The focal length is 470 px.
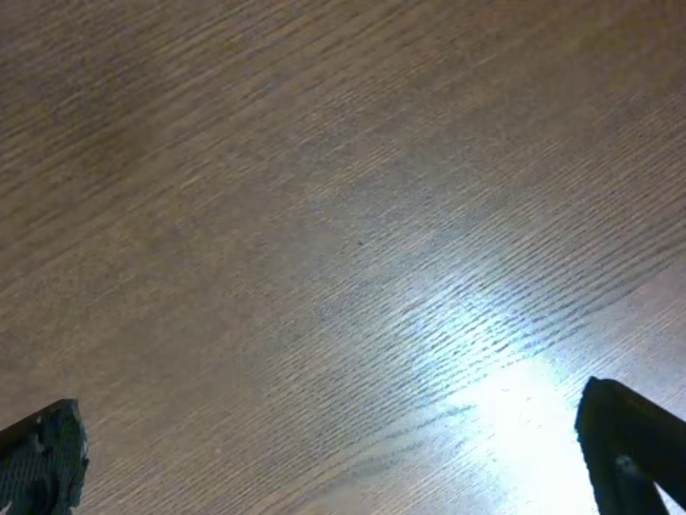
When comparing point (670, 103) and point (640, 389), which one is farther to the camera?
point (640, 389)

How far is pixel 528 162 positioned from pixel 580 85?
0.04 meters

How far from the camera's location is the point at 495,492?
253 millimetres

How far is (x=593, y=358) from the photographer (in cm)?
25.4

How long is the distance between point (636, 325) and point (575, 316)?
1.58 inches

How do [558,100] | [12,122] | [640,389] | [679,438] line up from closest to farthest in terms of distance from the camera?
1. [679,438]
2. [12,122]
3. [558,100]
4. [640,389]

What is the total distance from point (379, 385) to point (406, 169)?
0.330 ft

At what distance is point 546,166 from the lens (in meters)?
0.22

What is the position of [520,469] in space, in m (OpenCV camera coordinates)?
(0.095, 0.114, 0.255)

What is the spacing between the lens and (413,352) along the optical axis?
22.3 centimetres

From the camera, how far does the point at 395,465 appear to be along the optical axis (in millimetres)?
232

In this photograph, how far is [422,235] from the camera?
0.697 feet

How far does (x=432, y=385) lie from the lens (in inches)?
9.02

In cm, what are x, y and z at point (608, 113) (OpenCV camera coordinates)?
(12.5, -6.8, 22.7)

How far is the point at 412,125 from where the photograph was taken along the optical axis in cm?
20.1

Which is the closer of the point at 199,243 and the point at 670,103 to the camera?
the point at 199,243

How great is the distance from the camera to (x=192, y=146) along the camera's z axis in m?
0.18

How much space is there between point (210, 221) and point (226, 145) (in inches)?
1.22

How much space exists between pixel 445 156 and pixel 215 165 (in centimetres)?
10.0

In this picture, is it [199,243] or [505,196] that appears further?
[505,196]

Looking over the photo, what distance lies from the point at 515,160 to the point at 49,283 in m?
0.21

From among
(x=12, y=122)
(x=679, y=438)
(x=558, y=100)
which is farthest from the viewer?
(x=558, y=100)

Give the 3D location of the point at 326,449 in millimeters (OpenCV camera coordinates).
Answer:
(-8, 91, 220)
